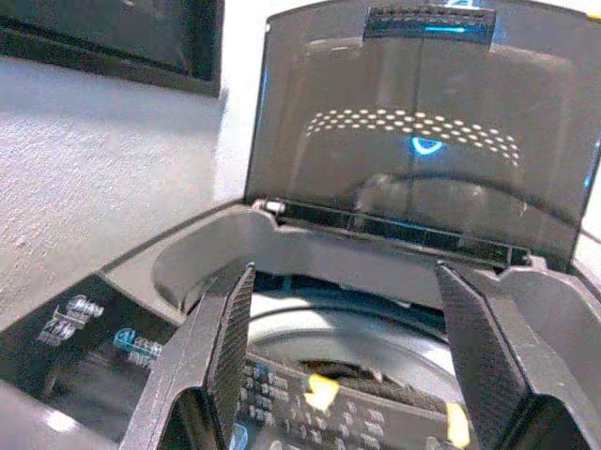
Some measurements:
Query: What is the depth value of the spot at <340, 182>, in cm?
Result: 50.9 cm
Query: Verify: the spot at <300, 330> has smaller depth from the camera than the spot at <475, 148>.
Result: No
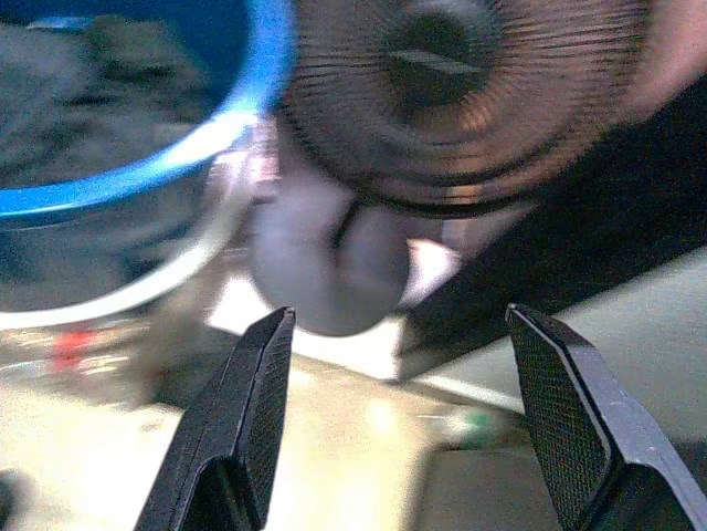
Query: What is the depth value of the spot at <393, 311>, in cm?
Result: 81.1 cm
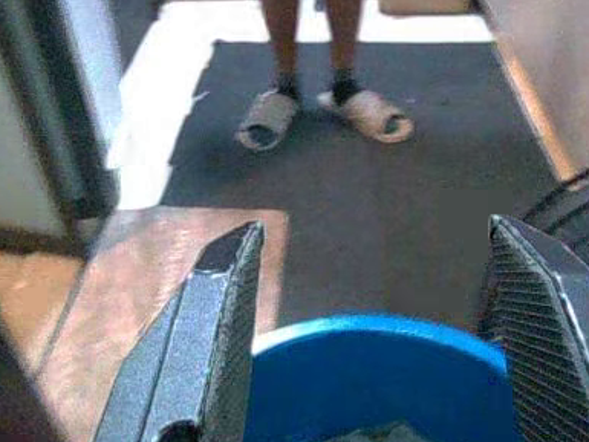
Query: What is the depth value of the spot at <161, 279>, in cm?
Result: 114.7 cm
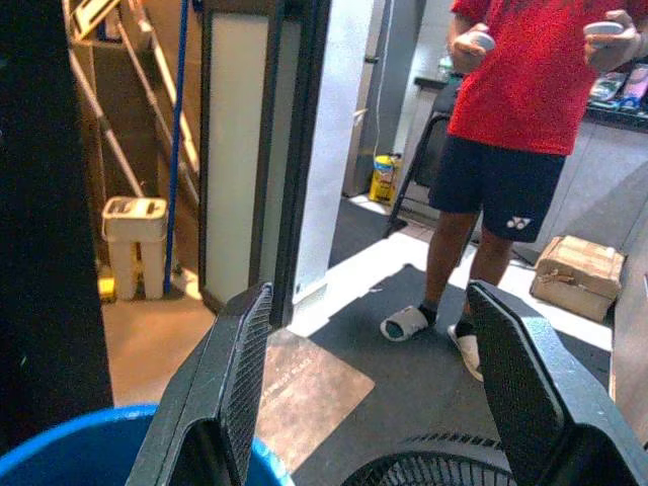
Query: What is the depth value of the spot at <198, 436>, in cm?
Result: 6.8 cm
